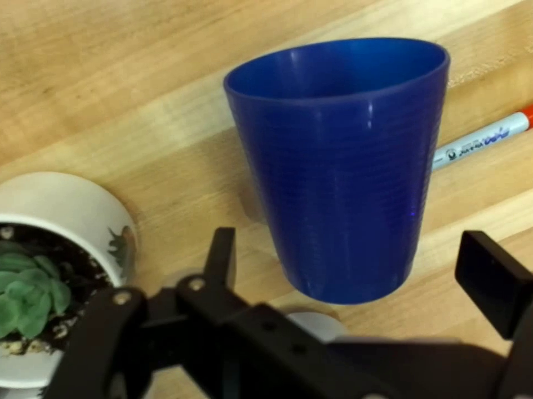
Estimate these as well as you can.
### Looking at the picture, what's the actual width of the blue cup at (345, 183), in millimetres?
67 mm

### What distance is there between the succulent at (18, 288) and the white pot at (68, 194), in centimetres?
4.2 cm

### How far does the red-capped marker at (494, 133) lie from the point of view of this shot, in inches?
8.3 in

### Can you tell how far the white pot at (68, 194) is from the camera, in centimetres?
17.6 cm

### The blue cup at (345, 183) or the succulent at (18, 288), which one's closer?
the blue cup

